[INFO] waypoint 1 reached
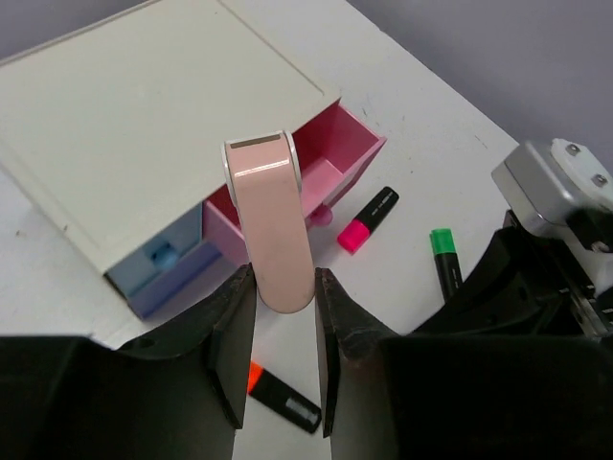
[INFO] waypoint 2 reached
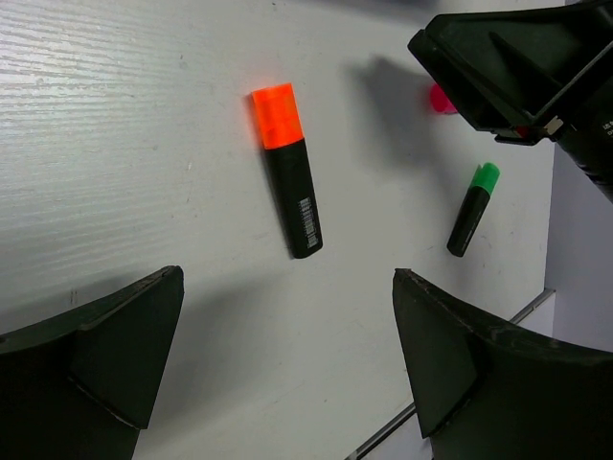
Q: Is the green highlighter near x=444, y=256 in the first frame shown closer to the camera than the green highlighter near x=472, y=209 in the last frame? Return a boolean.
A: false
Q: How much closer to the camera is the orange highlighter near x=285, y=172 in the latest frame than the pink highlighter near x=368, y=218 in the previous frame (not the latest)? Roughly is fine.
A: 0.23m
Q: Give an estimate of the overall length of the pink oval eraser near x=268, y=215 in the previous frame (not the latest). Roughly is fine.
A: 0.07m
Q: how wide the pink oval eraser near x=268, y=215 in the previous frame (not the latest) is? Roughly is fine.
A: 0.02m
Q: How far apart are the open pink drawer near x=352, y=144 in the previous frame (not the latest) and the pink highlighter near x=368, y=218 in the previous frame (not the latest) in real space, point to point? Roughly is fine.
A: 0.13m
